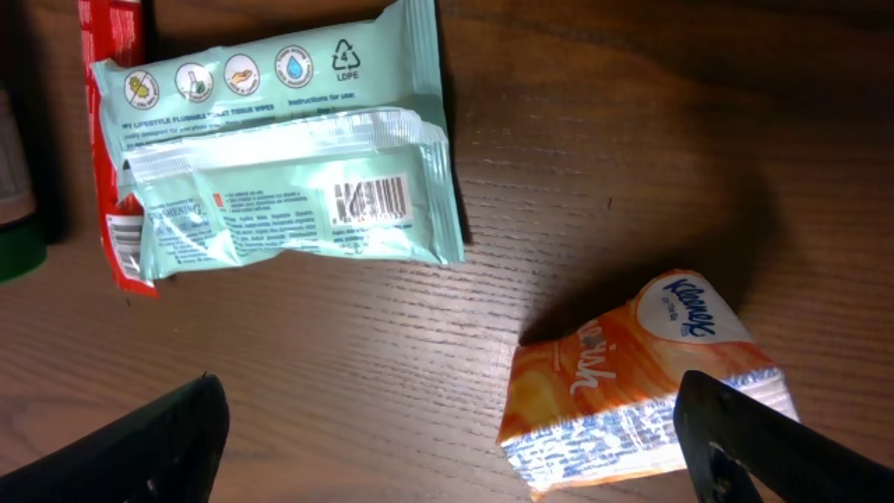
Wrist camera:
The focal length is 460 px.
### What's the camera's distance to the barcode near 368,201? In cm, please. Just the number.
15.3

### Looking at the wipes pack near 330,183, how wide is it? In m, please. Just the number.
0.044

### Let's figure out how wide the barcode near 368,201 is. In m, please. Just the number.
0.015

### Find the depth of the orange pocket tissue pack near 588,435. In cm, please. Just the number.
11.9

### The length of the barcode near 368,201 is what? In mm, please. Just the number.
27

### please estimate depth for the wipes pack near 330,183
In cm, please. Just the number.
15.3

